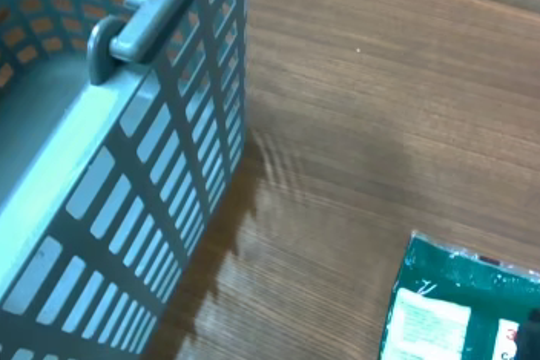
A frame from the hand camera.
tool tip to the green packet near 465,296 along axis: 21.0 centimeters
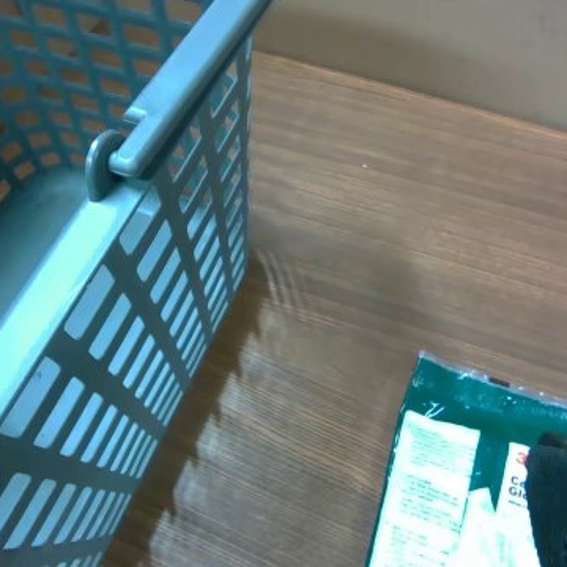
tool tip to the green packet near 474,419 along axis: 21.0 centimeters
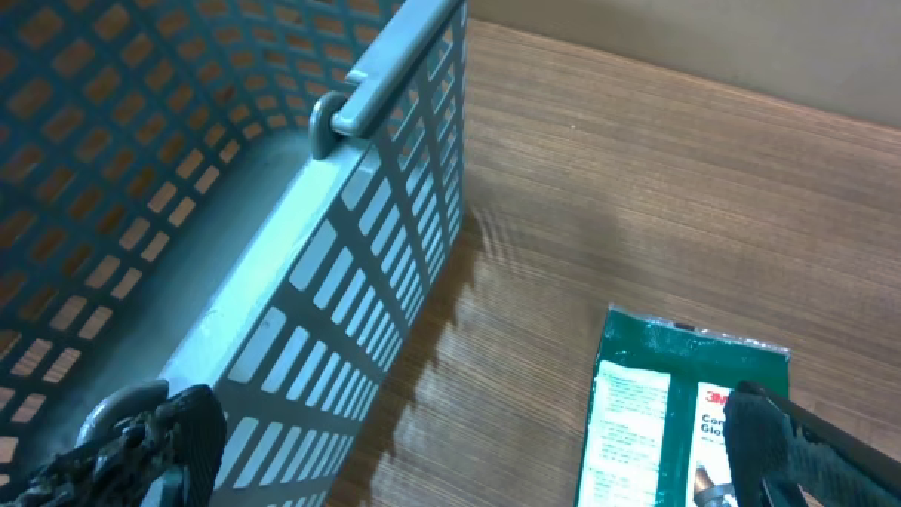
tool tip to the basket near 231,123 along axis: 37.0 centimeters
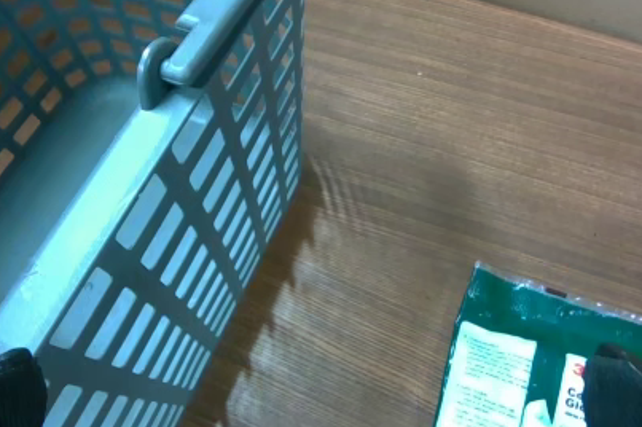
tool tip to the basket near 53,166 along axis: 33.3 centimeters
